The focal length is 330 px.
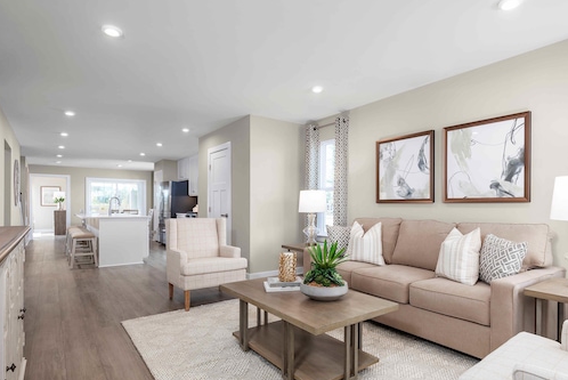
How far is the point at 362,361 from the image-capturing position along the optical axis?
6.94 ft

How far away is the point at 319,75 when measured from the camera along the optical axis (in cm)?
351

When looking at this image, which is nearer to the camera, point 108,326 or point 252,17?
point 252,17

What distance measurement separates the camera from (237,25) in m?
2.58

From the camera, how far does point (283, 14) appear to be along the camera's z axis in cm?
242

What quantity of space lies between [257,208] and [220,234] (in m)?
0.79

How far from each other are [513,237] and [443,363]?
1.21 m

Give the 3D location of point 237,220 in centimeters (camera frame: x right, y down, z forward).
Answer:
(-72, 50, 522)

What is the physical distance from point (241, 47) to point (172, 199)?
6.77 meters

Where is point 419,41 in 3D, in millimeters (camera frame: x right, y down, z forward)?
(1117, -1213, 2740)

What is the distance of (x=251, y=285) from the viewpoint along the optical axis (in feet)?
8.57

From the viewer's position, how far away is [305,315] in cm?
190

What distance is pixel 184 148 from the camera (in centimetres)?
803

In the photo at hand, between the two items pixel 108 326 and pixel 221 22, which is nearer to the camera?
pixel 221 22

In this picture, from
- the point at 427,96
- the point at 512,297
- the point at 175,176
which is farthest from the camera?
the point at 175,176

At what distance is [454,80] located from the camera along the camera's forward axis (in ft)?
11.2

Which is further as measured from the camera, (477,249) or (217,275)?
(217,275)

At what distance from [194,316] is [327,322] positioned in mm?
2000

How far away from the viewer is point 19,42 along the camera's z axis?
9.51 ft

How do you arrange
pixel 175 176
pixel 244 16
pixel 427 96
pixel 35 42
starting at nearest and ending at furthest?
pixel 244 16 < pixel 35 42 < pixel 427 96 < pixel 175 176

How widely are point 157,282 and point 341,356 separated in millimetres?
3443

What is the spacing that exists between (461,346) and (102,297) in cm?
392

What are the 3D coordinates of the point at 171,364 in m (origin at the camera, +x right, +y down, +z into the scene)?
(-0.79, 1.24, 2.29)
